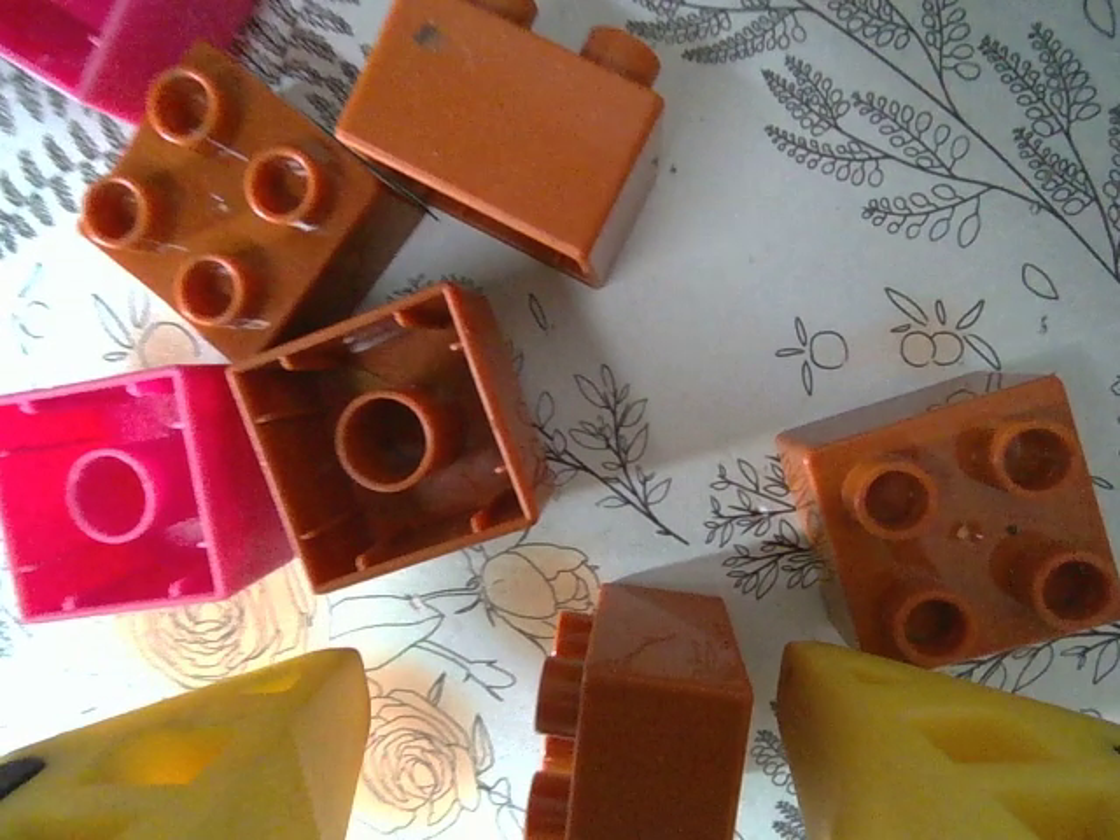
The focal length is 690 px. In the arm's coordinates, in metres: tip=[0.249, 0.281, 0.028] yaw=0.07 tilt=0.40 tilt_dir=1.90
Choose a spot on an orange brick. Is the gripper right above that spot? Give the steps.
Orange brick: at (639, 700)
Where the gripper would land: (573, 679)
Error right in the image ≈ 0.008 m
Error up in the image ≈ 0.005 m (measured parallel to the ground, though from here the point appears below the landing spot)
Image right, in the arm's axes = (cos(yaw), sin(yaw)) = (cos(0.07), sin(0.07)) = (0.998, 0.070)
Image up, in the arm's axes = (-sin(yaw), cos(yaw)) = (-0.070, 0.998)
Move = error right × image right + error up × image up = 0.008 × (0.998, 0.070) + 0.005 × (-0.070, 0.998) = (0.008, 0.006) m
Target = tip + move = (0.249, 0.281) + (0.008, 0.006) = (0.257, 0.287) m
Length of the move = √(0.008² + 0.006²) = 0.010 m
Lined up (within 0.02 m)? 0.010 < 0.02, so yes
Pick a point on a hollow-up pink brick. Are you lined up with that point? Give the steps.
Hollow-up pink brick: at (123, 508)
Where the gripper would land: (573, 679)
Error right in the image ≈ -0.064 m
Error up in the image ≈ 0.025 m
Image right, in the arm's axes = (cos(yaw), sin(yaw)) = (cos(0.07), sin(0.07)) = (0.998, 0.070)
Image up, in the arm's axes = (-sin(yaw), cos(yaw)) = (-0.070, 0.998)
Move = error right × image right + error up × image up = -0.064 × (0.998, 0.070) + 0.025 × (-0.070, 0.998) = (-0.066, 0.020) m
Target = tip + move = (0.249, 0.281) + (-0.066, 0.020) = (0.183, 0.301) m
Length of the move = √((-0.066)² + 0.020²) = 0.069 m
Lined up (within 0.02 m)? 0.069 ≥ 0.02, so no
